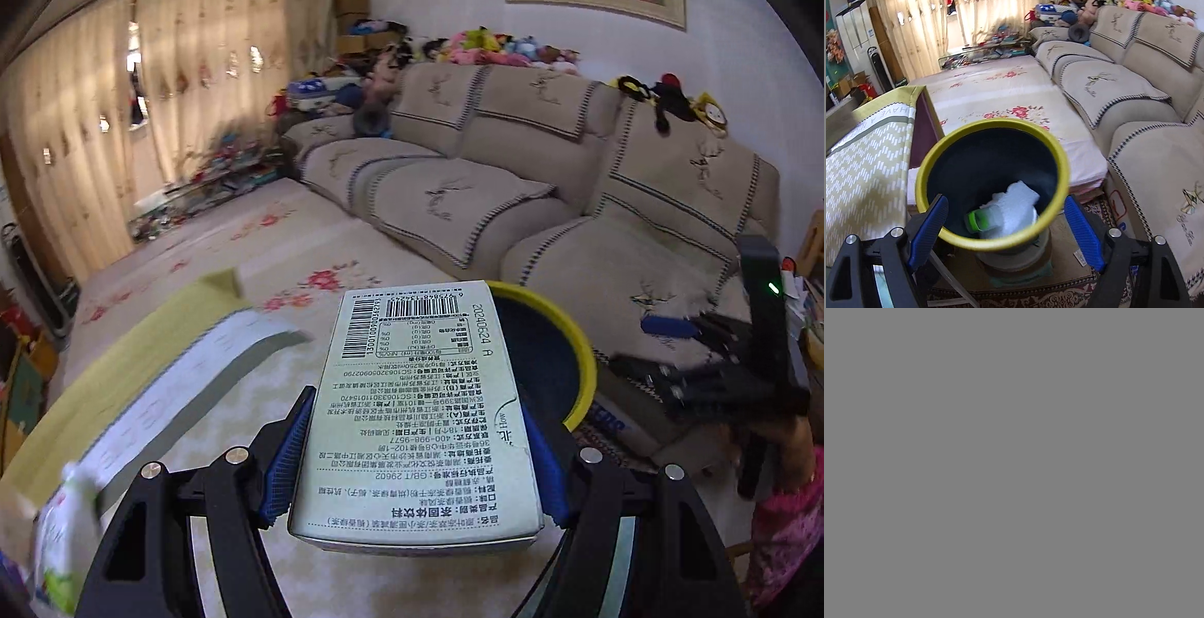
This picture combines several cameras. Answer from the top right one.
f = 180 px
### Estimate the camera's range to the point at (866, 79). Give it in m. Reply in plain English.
From the viewpoint of this photo, the point at (866, 79) is 1.62 metres away.

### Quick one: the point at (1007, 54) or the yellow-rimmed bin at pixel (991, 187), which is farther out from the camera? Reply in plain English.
Of the yellow-rimmed bin at pixel (991, 187) and the point at (1007, 54), the one with the larger depth is the point at (1007, 54).

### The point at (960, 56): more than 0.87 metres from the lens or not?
Yes.

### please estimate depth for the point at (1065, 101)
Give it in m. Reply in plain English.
From where the picture was taken, the point at (1065, 101) is about 1.23 metres away.

